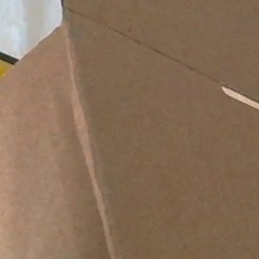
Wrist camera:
**What is the direct line distance between the point at 29,126 and the box @ 193,206? (in mm) Answer in JSON.**
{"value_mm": 35}

**Tell me the distance from the viewpoint to the box @ 193,206. (in mm) Answer in JSON.**
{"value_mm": 98}

**Who's farther from the camera here, the point at 82,132 or the point at 208,12? Answer in JSON.**
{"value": "point at 208,12"}

**What is the distance between the camera and the point at 8,218? (in mm) Answer in JSON.**
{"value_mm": 99}

